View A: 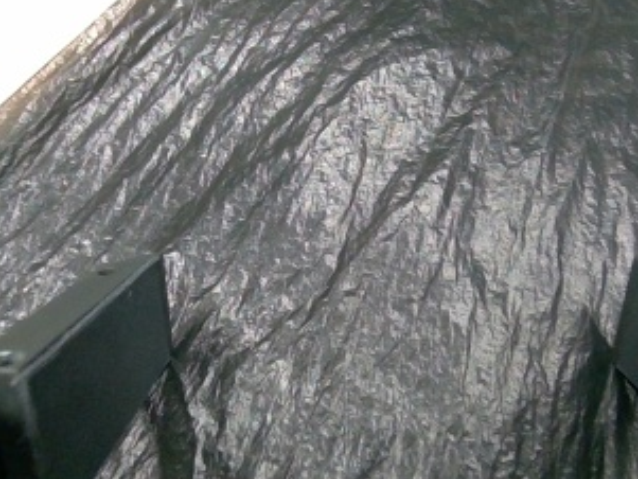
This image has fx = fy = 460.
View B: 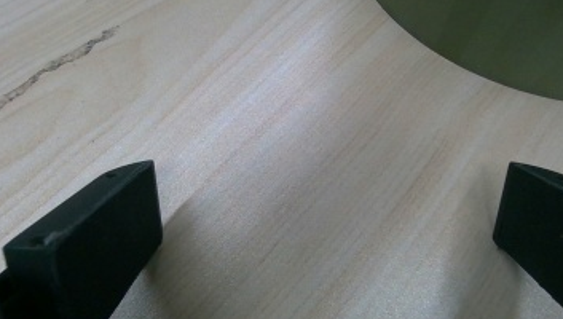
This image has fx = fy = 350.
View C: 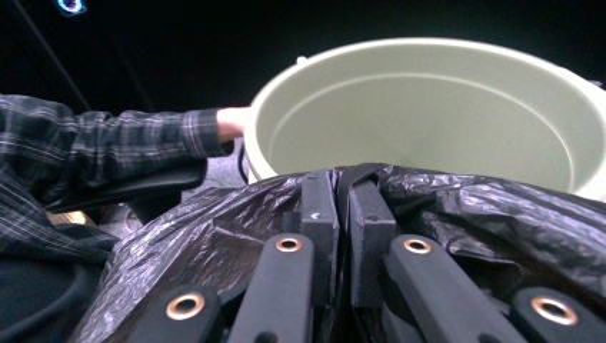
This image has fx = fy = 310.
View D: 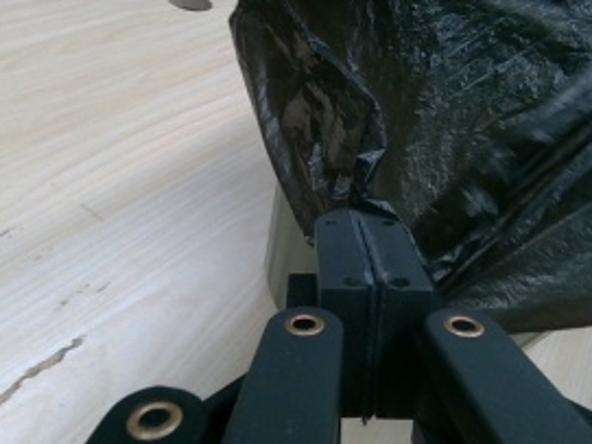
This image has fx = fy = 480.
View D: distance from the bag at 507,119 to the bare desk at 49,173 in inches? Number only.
11.1

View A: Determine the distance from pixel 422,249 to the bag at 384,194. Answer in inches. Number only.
0.6

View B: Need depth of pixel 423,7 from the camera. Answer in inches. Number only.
4.5

